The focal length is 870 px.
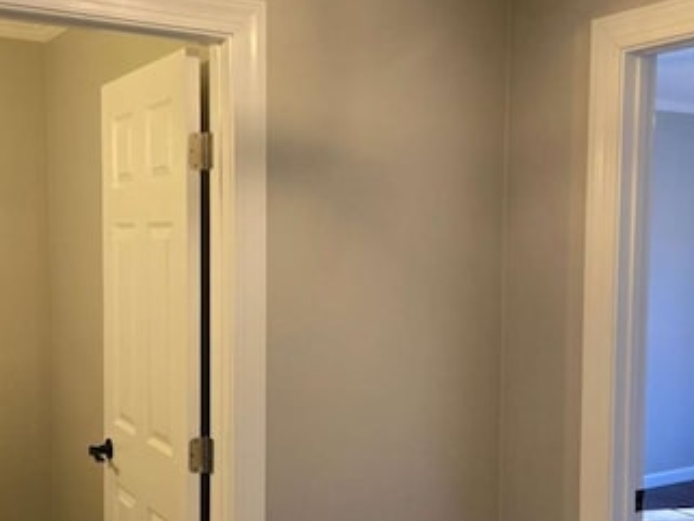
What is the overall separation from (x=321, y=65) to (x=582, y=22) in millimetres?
718

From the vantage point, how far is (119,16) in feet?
6.44

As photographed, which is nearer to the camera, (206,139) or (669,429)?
(206,139)

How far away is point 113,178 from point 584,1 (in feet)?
4.85

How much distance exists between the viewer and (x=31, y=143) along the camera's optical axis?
12.2 ft

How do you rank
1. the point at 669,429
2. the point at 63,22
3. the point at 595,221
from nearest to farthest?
the point at 63,22 < the point at 595,221 < the point at 669,429

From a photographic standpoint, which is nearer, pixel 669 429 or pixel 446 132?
pixel 446 132

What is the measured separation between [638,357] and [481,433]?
53 centimetres

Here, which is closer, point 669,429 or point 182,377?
point 182,377

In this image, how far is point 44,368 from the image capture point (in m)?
3.76

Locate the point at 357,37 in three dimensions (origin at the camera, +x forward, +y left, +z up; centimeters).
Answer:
(232, -3, 59)

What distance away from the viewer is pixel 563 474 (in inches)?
94.5

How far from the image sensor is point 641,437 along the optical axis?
2.29 meters

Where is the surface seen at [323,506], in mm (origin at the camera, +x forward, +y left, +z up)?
(2301, 64, -661)

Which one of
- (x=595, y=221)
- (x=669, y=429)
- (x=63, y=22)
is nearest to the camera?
(x=63, y=22)

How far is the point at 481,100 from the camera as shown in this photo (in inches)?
99.5

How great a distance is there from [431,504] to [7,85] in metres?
2.52

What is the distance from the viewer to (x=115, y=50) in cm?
307

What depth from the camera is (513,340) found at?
2560 millimetres

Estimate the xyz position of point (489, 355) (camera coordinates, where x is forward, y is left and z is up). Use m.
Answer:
(2.58, -0.42, -0.28)

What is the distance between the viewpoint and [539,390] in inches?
97.3

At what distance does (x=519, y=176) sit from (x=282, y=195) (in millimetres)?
750
